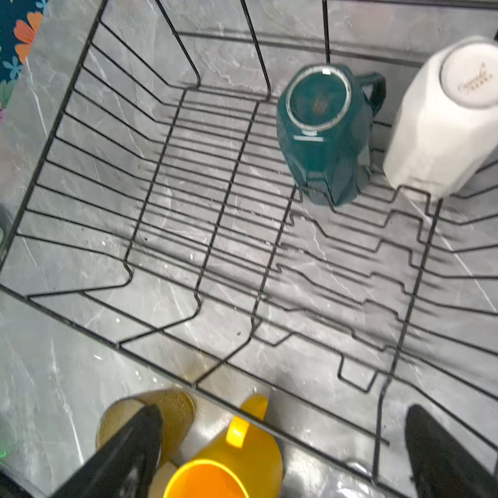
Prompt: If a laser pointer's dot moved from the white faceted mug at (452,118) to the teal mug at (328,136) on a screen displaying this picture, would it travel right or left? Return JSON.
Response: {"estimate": "left"}

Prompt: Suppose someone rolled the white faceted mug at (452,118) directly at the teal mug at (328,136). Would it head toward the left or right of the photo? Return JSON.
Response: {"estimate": "left"}

